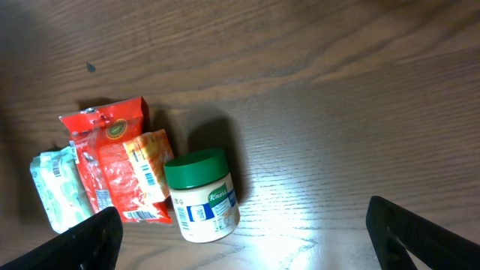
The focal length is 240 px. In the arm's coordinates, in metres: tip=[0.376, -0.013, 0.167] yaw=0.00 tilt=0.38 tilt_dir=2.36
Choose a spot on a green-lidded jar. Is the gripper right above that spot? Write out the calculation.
Green-lidded jar: at (197, 172)
Going straight down, the gripper lands at: (283, 140)
Gap right in the image ≈ -0.074 m
Gap up in the image ≈ -0.025 m
Image right, in the arm's axes = (cos(yaw), sin(yaw)) = (cos(0.00), sin(0.00)) = (1.000, 0.000)
Image up, in the arm's axes = (-sin(yaw), cos(yaw)) = (0.000, 1.000)
Move = gap right × image right + gap up × image up = -0.074 × (1.000, 0.000) + (-0.025) × (0.000, 1.000) = (-0.074, -0.025) m
Goal = tip + move = (0.376, -0.013) + (-0.074, -0.025) = (0.302, -0.038) m
Length of the move = √((-0.074)² + (-0.025)²) = 0.078 m
Lined up (within 0.02 m)? 0.078 ≥ 0.02, so no
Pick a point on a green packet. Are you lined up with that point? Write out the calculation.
Green packet: at (54, 172)
Going straight down, the gripper lands at: (283, 140)
Gap right in the image ≈ -0.311 m
Gap up in the image ≈ -0.060 m
Image right, in the arm's axes = (cos(yaw), sin(yaw)) = (cos(0.00), sin(0.00)) = (1.000, 0.000)
Image up, in the arm's axes = (-sin(yaw), cos(yaw)) = (0.000, 1.000)
Move = gap right × image right + gap up × image up = -0.311 × (1.000, 0.000) + (-0.060) × (0.000, 1.000) = (-0.311, -0.060) m
Goal = tip + move = (0.376, -0.013) + (-0.311, -0.060) = (0.065, -0.073) m
Length of the move = √((-0.311)² + (-0.060)²) = 0.317 m
Lined up (within 0.02 m)? 0.317 ≥ 0.02, so no
